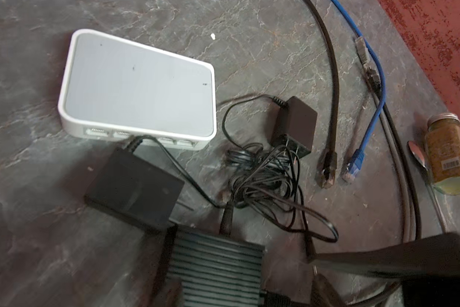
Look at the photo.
The span of the black adapter at <135, 191> from edge to edge is 4.7 cm.
Of the black adapter at <135, 191> and the white network box, the one in front from the camera's view is the black adapter.
